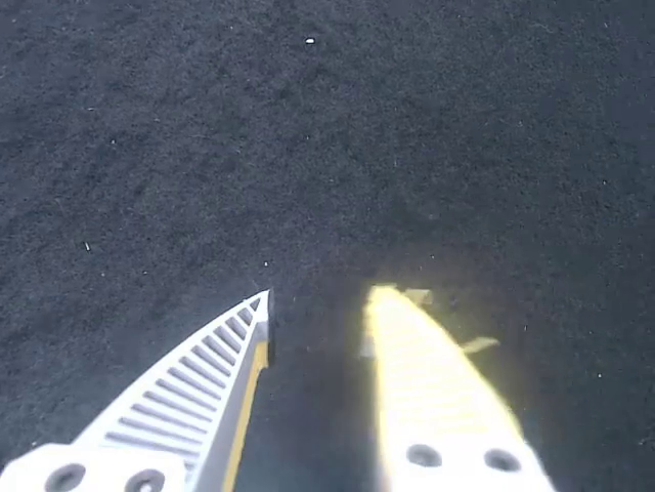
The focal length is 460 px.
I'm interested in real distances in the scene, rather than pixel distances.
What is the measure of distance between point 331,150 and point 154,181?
0.258 ft

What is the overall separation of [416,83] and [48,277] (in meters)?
0.187

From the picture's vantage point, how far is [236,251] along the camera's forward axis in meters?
0.188

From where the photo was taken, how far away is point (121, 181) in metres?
0.190

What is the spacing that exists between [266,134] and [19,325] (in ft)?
0.399

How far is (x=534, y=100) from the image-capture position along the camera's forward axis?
0.821 ft

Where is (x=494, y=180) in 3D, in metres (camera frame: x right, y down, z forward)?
(0.086, -0.028, 0.225)

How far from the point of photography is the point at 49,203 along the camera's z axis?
0.182 meters

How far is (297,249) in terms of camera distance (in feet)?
0.633

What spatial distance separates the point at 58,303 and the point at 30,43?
11.9cm

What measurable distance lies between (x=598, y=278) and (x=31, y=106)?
10.23 inches

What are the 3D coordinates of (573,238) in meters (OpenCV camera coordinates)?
(0.122, 0.000, 0.221)

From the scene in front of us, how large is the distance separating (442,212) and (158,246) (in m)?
0.124

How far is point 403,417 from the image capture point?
8.3cm

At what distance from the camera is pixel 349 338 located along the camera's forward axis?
0.603 ft

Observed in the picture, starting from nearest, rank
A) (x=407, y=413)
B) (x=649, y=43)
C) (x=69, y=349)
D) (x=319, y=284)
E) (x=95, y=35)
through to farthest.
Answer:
(x=407, y=413) → (x=69, y=349) → (x=319, y=284) → (x=95, y=35) → (x=649, y=43)

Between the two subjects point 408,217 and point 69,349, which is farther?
point 408,217

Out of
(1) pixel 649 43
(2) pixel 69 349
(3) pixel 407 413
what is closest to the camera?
(3) pixel 407 413

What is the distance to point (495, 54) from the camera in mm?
256

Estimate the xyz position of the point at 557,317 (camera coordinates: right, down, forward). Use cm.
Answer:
(10.5, 3.4, 20.3)

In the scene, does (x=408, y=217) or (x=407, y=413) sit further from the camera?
(x=408, y=217)

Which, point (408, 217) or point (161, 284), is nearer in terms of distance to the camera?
point (161, 284)

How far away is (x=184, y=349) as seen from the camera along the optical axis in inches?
3.98
